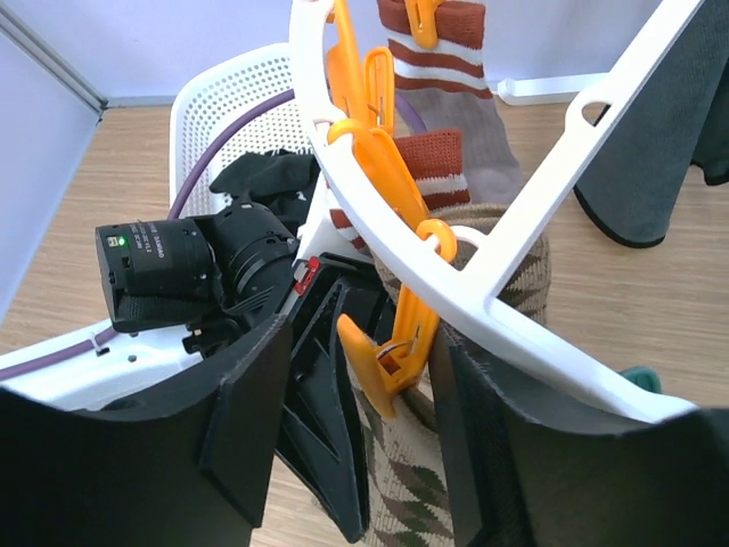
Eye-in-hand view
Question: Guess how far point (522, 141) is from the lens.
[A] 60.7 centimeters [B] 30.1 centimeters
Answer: [A] 60.7 centimeters

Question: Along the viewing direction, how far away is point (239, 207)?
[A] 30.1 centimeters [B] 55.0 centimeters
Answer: [A] 30.1 centimeters

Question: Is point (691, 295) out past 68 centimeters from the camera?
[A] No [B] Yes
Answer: [A] No

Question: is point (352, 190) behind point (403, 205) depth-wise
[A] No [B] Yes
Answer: [A] No

